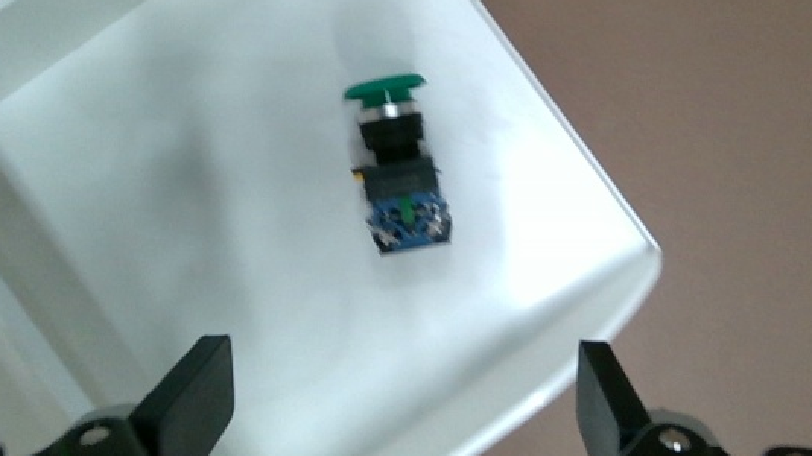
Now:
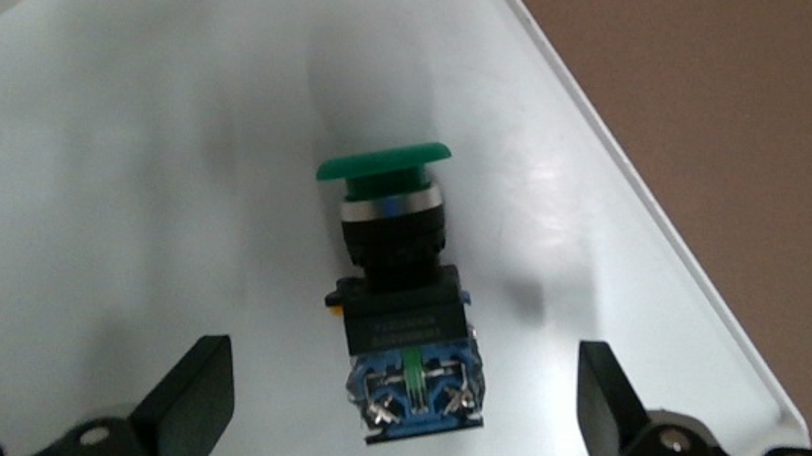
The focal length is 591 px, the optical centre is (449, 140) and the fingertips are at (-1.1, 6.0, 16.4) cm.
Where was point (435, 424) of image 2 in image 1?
[421, 243]
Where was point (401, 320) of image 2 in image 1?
[398, 179]
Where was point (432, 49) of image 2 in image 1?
[413, 19]
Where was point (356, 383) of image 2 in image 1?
[372, 219]
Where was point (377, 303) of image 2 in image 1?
[383, 170]
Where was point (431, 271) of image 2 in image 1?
[414, 150]
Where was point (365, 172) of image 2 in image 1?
[372, 92]
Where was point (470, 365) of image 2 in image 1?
[441, 207]
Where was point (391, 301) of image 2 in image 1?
[391, 169]
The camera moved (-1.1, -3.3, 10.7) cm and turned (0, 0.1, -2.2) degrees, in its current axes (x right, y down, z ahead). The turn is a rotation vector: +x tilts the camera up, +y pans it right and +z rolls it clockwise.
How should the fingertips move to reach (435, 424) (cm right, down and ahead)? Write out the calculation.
In image 1: (421, 243)
Lens distortion: small
With the camera's turn undone = (421, 243) rotated by (0, -0.1, 2.2) degrees = (416, 242)
Parallax in y = 242 - 424 = -182 px
Pixels from centre = 242 - 140 = 102 px
Depth = (focal length · move down - pixels from centre · move ahead) / parallax = (591 · (-3.3) - 102 · 10.7) / (-182) = (-1950.3 - 1091.4) / (-182) = -3041.7 / (-182) = 16.7 cm
Right of the camera = (x - centre x) · depth / focal length = (435 - 449) · 16.7 / 591 = -0.4 cm
Down from the camera = (y - centre y) · depth / focal length = (424 - 140) · 16.7 / 591 = 8.0 cm
From the fingertips = (right, down, depth) - fingertips = (-0.4, 8.0, 16.7) - (-1.1, 6.0, 16.4) = (0.7, 2.0, 0.3) cm
Between the fingers? no
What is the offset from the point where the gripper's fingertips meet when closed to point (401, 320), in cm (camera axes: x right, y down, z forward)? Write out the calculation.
In image 1: (398, 179)
Lens distortion: small
With the camera's turn undone = (398, 179) rotated by (0, -0.1, 2.2) degrees = (396, 177)
Parallax in y = 177 - 320 = -143 px
Pixels from centre = 177 - 140 = 37 px
Depth = (focal length · move down - pixels from centre · move ahead) / parallax = (591 · (-3.3) - 37 · 10.7) / (-143) = (-1950.3 - 395.9) / (-143) = -2346.2 / (-143) = 16.4 cm
Right of the camera = (x - centre x) · depth / focal length = (401 - 449) · 16.4 / 591 = -1.3 cm
Down from the camera = (y - centre y) · depth / focal length = (320 - 140) · 16.4 / 591 = 5.0 cm
From the fingertips = (right, down, depth) - fingertips = (-1.3, 5.0, 16.4) - (-1.1, 6.0, 16.4) = (-0.2, -1.0, 0.0) cm
Between the fingers? yes
